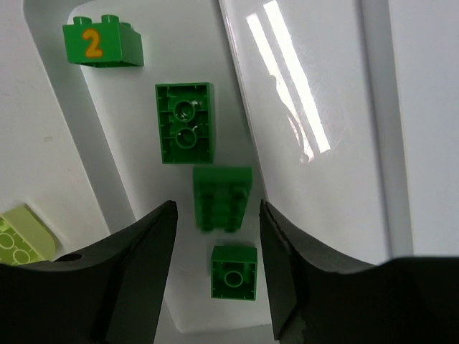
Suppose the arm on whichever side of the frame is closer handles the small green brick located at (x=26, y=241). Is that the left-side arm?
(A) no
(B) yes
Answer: B
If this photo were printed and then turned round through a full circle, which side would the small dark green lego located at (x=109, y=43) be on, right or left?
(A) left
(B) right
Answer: A
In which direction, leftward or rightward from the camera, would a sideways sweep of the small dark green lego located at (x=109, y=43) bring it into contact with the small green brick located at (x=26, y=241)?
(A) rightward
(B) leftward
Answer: B
